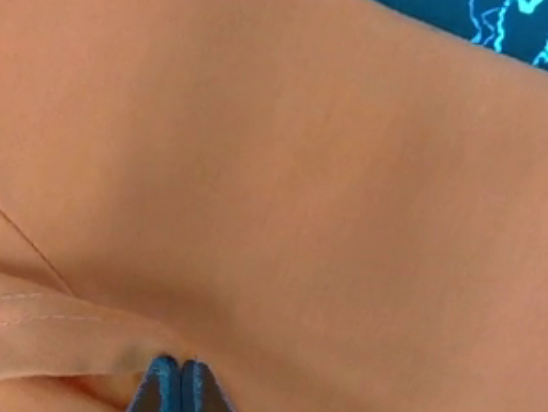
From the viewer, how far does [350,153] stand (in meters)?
0.162

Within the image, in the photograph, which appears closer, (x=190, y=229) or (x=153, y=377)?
(x=153, y=377)

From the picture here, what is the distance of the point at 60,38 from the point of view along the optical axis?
6.32 inches

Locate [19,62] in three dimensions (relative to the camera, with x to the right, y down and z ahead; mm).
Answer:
(-57, -32, 160)

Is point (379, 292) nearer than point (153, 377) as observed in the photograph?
No

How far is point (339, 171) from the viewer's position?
0.162 metres

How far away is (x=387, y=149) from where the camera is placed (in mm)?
162

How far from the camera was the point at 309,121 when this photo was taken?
162 mm

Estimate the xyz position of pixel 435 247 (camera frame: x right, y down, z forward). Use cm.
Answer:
(3.5, 0.9, 16.3)

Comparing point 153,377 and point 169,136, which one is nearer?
point 153,377

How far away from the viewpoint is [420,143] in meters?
0.162

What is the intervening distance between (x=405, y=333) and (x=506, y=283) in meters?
0.024

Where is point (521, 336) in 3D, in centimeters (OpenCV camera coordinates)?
(5.4, 2.9, 16.4)

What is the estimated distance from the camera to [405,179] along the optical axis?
162 millimetres

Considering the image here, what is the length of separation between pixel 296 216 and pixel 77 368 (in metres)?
0.059

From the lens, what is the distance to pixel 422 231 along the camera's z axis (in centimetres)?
16.3

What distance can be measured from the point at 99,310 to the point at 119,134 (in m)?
0.039

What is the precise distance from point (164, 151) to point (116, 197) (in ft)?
0.049

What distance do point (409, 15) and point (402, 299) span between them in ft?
0.204

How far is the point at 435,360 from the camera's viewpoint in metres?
0.164
